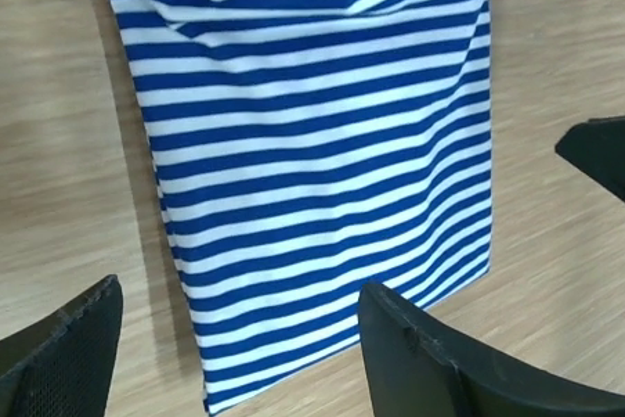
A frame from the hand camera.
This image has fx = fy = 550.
What is the Euclidean distance from the gripper fingertips to the cloth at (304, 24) in m? Digits only.
=> 0.093
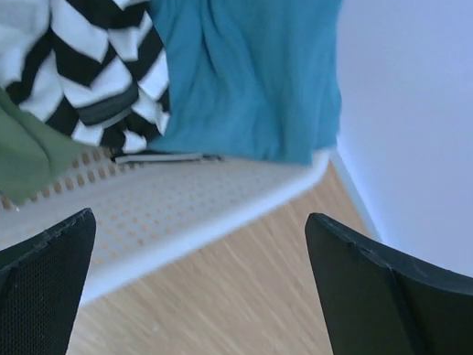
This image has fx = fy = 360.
What is the Euclidean distance from the gripper fingertips to the cloth at (245, 24) in m? Digits only.
=> 0.183
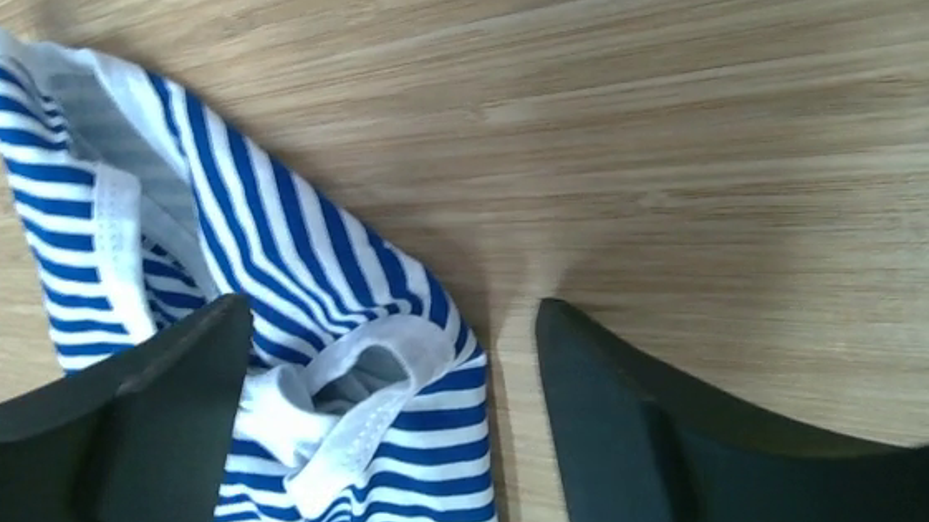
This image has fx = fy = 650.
What is the Euclidean distance from the gripper fingertips to the cloth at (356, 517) in m? Digits only.
=> 0.074
